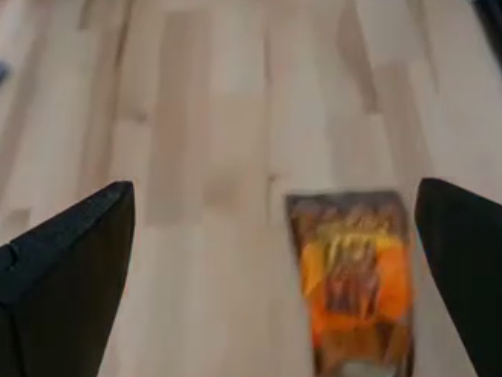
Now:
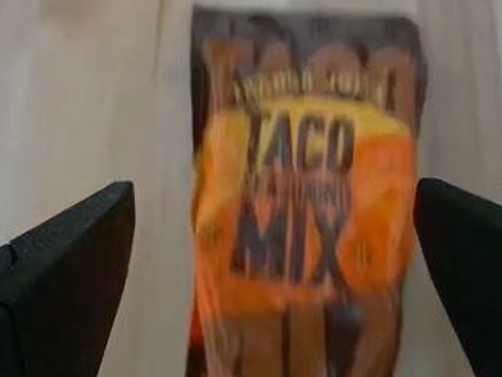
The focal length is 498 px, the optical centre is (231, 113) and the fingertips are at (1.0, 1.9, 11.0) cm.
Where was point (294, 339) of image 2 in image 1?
[362, 338]
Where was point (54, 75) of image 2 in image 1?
[216, 234]
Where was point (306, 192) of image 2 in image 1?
[357, 277]
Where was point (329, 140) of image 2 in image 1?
[364, 251]
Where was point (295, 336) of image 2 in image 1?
[362, 336]
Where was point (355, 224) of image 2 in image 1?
[383, 289]
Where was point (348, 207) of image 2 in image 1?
[378, 281]
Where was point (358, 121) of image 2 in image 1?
[377, 241]
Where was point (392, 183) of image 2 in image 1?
[397, 267]
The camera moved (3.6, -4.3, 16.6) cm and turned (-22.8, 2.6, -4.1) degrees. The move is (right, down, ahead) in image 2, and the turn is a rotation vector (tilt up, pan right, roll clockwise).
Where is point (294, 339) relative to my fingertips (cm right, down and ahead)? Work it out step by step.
In image 1: (362, 338)
Lens distortion: small
With the camera's turn undone = (362, 338) rotated by (22.8, -2.6, 4.1) degrees = (319, 132)
Shift in y = 132 - 339 = -207 px
Pixels from centre = 132 - 113 = 19 px
Depth = (focal length * move down - pixels from centre * move ahead) / shift = (498 * (-4.3) - 19 * 16.6) / (-207) = (-2141.4 - 315.4) / (-207) = -2456.8 / (-207) = 11.9 cm
Right of the camera = (x - centre x) * depth / focal length = (294 - 231) * 11.9 / 498 = 1.5 cm
Down from the camera = (y - centre y) * depth / focal length = (339 - 113) * 11.9 / 498 = 5.4 cm
Offset = (right, down, depth) - fingertips = (1.5, 5.4, 11.9) - (1.0, 1.9, 11.0) = (0.5, 3.5, 0.9) cm
Between the fingers? no
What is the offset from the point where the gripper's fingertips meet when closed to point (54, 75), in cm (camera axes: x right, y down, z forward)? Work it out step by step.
In image 1: (216, 234)
Lens distortion: small
With the camera's turn undone = (216, 234) rotated by (22.8, -2.6, 4.1) degrees = (192, 31)
Shift in x = 192 - 54 = 138 px
Pixels from centre = 192 - 231 = -39 px
Depth = (focal length * move right - pixels from centre * move ahead) / shift = (498 * 3.6 - (-39) * 16.6) / 138 = (1792.8 - (-647.4)) / 138 = 2440.2 / 138 = 17.7 cm
Right of the camera = (x - centre x) * depth / focal length = (54 - 231) * 17.7 / 498 = -6.3 cm
Down from the camera = (y - centre y) * depth / focal length = (75 - 113) * 17.7 / 498 = -1.4 cm
Offset = (right, down, depth) - fingertips = (-6.3, -1.4, 17.7) - (1.0, 1.9, 11.0) = (-7.3, -3.3, 6.7) cm
Between the fingers? no
